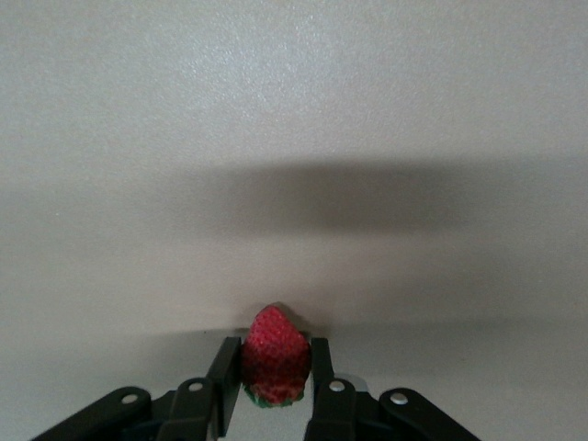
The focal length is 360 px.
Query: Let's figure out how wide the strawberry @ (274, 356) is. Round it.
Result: roughly 3 cm
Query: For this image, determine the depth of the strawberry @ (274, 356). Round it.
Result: roughly 14 cm
